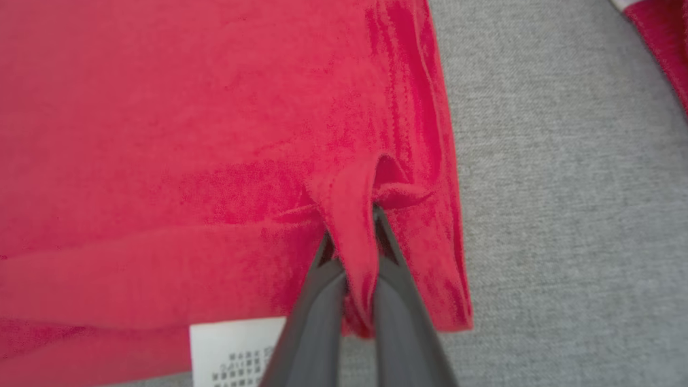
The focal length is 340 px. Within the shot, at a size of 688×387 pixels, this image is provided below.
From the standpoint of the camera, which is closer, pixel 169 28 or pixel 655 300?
pixel 655 300

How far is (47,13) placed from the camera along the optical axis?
0.474 feet

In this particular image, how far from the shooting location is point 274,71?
0.127 metres

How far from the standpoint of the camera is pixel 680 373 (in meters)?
0.094

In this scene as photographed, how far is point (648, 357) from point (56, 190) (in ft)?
0.669

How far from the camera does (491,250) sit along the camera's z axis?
10.6cm

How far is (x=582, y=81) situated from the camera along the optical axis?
12.0 centimetres

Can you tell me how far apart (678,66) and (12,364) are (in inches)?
9.92

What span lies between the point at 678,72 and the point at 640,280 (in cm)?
7.7

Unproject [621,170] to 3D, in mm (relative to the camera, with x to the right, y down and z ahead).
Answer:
(92, -8, 110)

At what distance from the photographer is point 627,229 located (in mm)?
105

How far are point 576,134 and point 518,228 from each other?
0.041 metres

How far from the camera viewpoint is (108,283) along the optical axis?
10.9cm

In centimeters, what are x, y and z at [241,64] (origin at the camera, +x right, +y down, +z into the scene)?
(-4.0, -5.0, 12.9)

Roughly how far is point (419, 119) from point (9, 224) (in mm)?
154

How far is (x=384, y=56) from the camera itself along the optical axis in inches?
4.87

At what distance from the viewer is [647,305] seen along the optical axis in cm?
9.9

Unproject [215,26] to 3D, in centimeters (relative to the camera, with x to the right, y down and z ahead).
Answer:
(-5.3, -6.8, 13.5)

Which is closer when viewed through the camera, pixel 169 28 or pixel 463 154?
pixel 463 154

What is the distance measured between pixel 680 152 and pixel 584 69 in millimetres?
43
